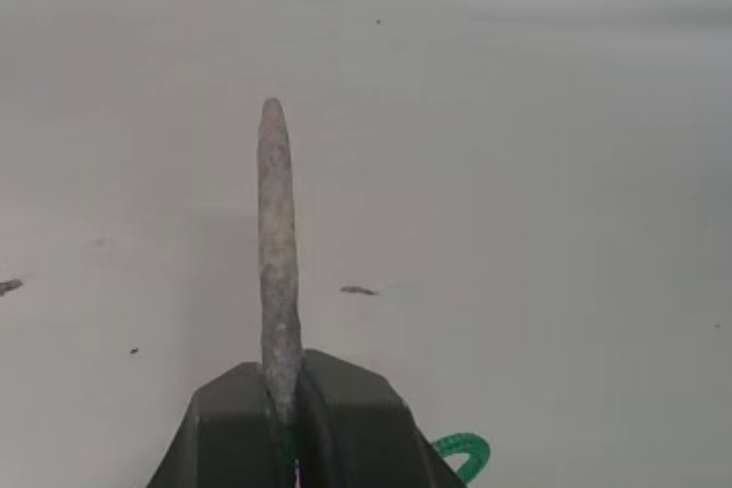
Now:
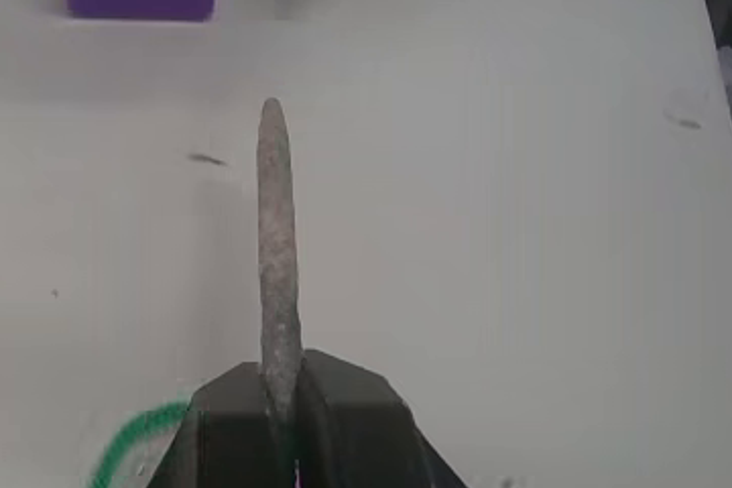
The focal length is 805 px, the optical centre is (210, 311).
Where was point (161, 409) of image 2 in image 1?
out of view
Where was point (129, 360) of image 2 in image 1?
hidden
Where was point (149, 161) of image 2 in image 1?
hidden
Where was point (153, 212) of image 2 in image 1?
hidden
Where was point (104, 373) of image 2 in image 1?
out of view
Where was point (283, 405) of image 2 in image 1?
on the gripper
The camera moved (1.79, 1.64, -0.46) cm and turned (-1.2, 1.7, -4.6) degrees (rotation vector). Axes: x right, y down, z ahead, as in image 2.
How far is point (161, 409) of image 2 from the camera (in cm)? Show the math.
Match in image 1: out of view, so can't triangulate
Depth ~ 12.4 cm
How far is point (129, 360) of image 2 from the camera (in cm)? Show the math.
Match in image 1: hidden, so can't triangulate
Depth ~ 12.8 cm
